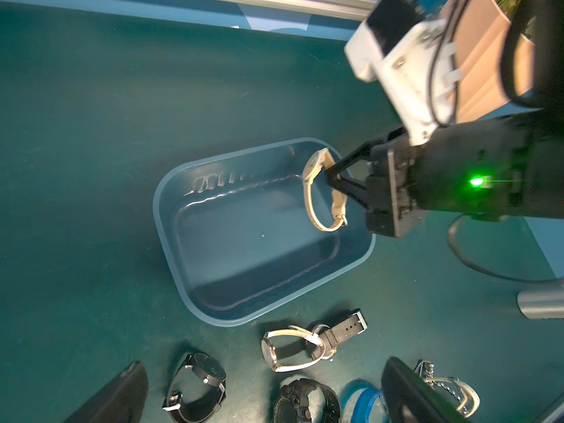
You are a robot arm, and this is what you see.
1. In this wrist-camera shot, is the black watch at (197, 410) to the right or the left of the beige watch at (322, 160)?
Left.
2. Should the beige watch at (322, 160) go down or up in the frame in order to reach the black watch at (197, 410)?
Down.
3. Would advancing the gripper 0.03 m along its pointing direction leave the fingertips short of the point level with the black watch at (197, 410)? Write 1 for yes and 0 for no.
1
